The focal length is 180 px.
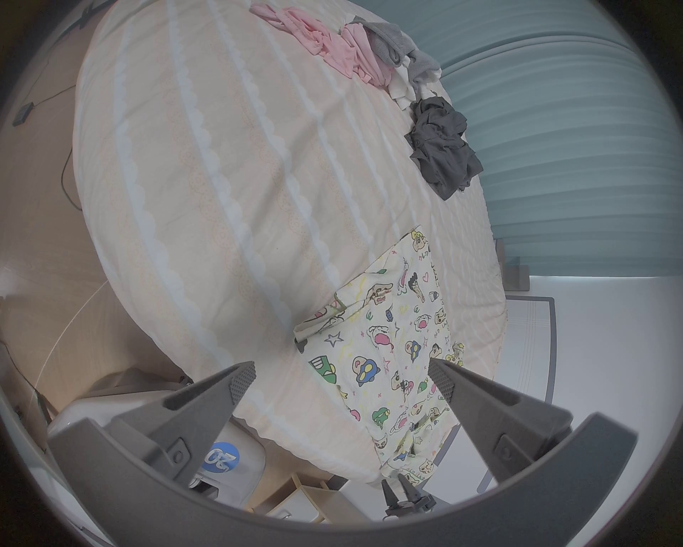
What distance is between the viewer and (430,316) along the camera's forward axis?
384mm

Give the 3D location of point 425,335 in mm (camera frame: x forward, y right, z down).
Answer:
(378, 188, 138)

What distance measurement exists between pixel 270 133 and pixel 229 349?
0.24 m

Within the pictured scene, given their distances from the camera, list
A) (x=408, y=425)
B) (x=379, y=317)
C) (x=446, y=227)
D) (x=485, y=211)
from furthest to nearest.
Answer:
(x=485, y=211), (x=446, y=227), (x=408, y=425), (x=379, y=317)

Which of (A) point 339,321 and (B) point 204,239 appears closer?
(B) point 204,239

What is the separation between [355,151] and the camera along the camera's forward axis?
0.828 feet

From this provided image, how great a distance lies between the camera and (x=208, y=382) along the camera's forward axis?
0.06 m

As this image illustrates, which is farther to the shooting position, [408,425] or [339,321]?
[408,425]

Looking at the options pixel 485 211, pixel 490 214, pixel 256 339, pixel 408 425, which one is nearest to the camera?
pixel 256 339

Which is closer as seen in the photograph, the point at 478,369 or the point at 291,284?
the point at 291,284

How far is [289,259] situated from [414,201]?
290 millimetres

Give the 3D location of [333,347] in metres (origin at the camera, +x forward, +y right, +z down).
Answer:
(0.213, -0.010, 0.089)

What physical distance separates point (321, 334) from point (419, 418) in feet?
1.33

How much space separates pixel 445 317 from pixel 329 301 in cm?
34.2

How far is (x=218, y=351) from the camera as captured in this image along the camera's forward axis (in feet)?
0.48

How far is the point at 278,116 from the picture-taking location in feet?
0.57

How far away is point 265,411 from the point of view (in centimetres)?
17.2

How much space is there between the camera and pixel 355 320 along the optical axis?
0.23 meters

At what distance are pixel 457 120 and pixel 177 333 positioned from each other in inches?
25.88

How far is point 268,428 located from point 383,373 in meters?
0.18

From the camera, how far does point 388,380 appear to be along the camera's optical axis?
27.7cm

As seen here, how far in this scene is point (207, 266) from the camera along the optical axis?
14.0 centimetres

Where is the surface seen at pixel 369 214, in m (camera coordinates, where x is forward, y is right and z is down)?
(0.265, 0.041, -0.089)
